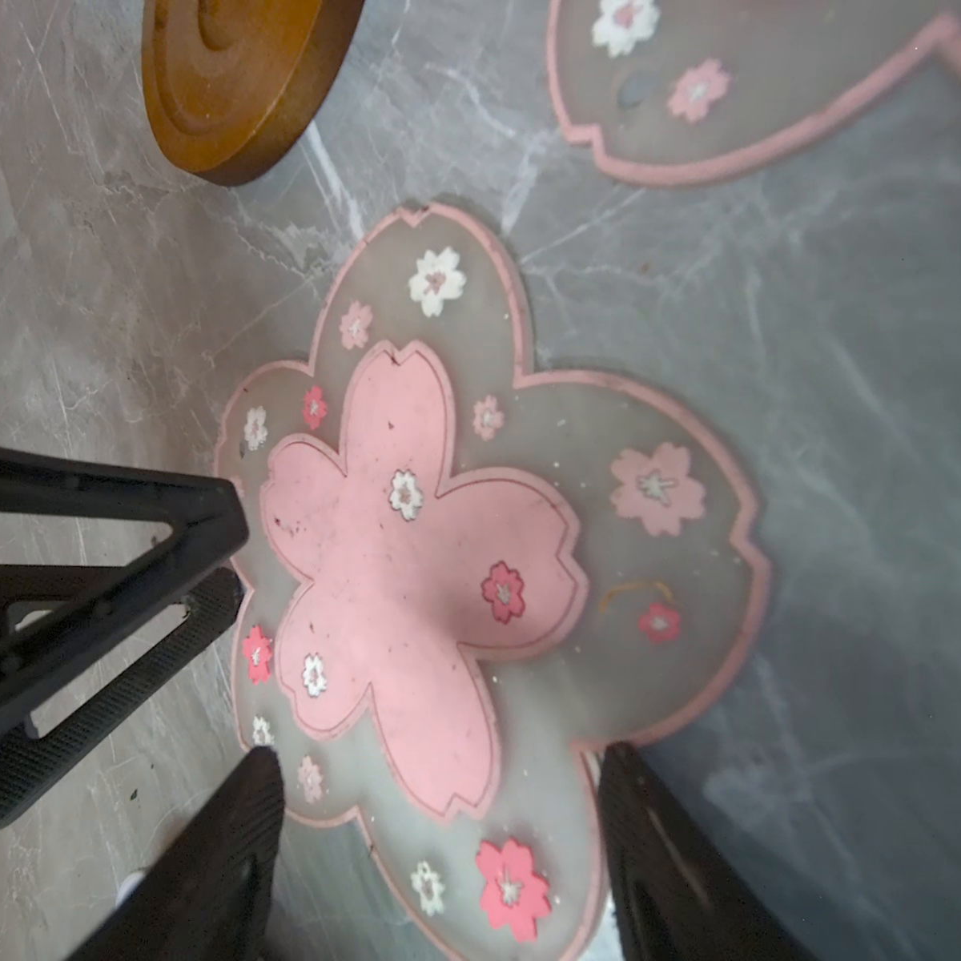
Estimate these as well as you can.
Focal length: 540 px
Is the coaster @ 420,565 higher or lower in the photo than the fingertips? higher
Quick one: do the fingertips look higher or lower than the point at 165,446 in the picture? lower
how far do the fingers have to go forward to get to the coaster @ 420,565 3.9 centimetres
